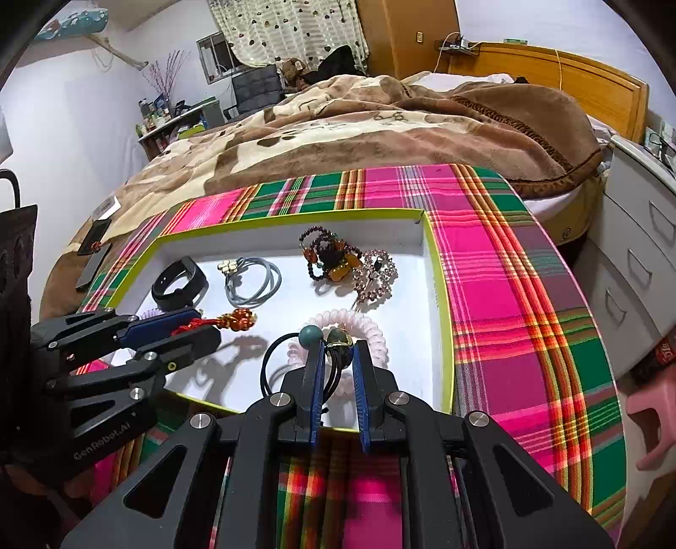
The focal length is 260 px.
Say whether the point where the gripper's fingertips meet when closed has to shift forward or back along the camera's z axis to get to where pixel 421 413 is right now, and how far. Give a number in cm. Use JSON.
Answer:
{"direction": "back", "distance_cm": 6.2}

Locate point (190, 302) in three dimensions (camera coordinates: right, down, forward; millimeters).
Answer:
(-124, 16, 197)

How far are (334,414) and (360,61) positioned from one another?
105.51 inches

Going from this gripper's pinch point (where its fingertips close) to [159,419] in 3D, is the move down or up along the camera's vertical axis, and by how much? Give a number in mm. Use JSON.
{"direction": "down", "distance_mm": 59}

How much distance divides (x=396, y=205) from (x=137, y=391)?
0.26 m

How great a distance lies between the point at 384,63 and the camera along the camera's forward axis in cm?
144.2

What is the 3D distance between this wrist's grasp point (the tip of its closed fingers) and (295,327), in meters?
0.05

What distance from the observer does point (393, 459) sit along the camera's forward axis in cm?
10.5

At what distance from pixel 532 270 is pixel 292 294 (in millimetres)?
190

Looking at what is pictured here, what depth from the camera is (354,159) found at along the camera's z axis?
513 mm

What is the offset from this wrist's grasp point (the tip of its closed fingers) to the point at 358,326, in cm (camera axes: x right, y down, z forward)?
(1.2, -1.1, 2.2)

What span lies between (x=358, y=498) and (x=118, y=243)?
0.74 meters

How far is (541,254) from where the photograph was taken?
6.76 inches

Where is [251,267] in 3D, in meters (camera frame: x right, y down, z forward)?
(-0.074, -0.014, 0.218)

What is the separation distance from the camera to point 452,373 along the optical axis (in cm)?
9.7

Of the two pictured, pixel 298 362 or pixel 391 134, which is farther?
pixel 391 134

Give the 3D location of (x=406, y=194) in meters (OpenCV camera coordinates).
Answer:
(0.075, -0.096, 0.262)

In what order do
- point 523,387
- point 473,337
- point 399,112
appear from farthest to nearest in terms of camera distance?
point 399,112 → point 473,337 → point 523,387

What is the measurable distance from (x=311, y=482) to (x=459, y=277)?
163mm

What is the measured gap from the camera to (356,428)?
0.12m

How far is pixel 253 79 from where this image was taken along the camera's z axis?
1.74 meters

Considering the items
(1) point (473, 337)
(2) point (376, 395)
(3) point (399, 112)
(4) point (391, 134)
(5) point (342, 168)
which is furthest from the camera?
(3) point (399, 112)

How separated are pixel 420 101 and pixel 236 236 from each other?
3.069 ft

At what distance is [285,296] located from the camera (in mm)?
188

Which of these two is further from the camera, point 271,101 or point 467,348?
point 271,101

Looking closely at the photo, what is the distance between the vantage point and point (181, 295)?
0.19 m
